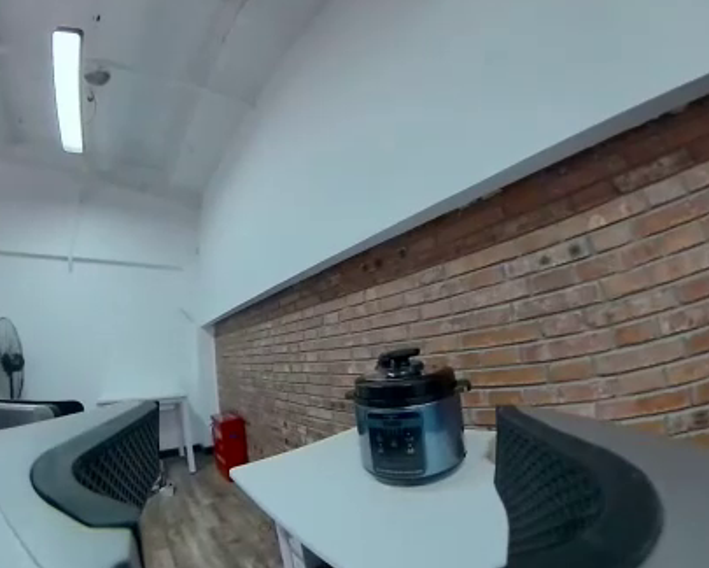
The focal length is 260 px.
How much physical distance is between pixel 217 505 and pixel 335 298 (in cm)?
169.4

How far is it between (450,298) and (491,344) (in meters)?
0.189

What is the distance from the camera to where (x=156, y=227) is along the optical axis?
8.374ft

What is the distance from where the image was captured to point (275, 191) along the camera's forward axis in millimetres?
1455

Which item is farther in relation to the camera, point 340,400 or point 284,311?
point 284,311

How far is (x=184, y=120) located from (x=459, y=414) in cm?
280.2

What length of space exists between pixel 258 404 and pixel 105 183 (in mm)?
3057

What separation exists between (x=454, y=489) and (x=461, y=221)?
0.734m

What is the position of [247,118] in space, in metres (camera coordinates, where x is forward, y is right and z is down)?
(1.957, -0.897, -1.461)

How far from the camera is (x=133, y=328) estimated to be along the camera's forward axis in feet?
7.087

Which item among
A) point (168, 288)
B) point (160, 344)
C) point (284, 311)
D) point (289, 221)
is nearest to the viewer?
point (289, 221)

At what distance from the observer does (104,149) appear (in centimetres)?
180.6

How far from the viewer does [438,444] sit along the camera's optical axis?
1.585 ft

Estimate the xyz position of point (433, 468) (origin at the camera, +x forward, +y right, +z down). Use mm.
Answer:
(467, 167, 368)

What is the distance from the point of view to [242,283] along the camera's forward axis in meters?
1.732

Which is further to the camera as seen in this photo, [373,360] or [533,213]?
[373,360]

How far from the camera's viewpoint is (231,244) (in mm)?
1937

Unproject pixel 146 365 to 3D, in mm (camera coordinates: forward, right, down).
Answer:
(2153, -2121, 860)

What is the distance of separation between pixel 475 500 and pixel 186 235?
344.9 cm

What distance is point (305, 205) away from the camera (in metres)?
1.220

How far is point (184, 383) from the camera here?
2377 mm

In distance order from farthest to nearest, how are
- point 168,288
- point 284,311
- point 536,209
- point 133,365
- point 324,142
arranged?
point 168,288 → point 133,365 → point 284,311 → point 324,142 → point 536,209

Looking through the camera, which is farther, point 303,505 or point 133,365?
point 133,365
